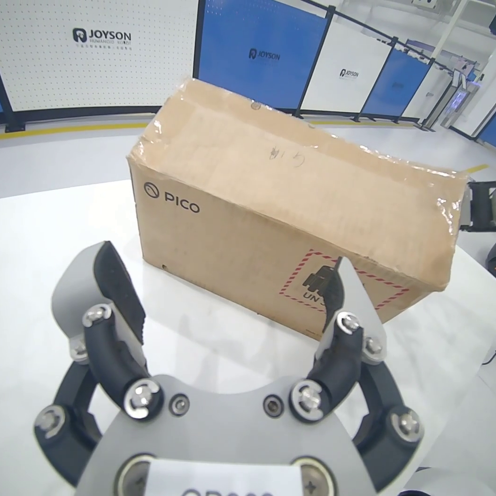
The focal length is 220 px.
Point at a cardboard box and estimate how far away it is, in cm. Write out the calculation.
Pixel: (250, 202)
Endpoints: (129, 163), (449, 278)
Size in pixels = sqrt((449 - 129)^2 + (278 - 163)^2) = 340 px
Actual size: about 30.2 cm
Depth = focal length * actual size / size in pixels = 220 * 30.2 / 340 = 19.5 cm
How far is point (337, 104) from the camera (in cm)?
303.1
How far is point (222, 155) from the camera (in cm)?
21.6
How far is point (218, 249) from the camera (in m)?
0.250
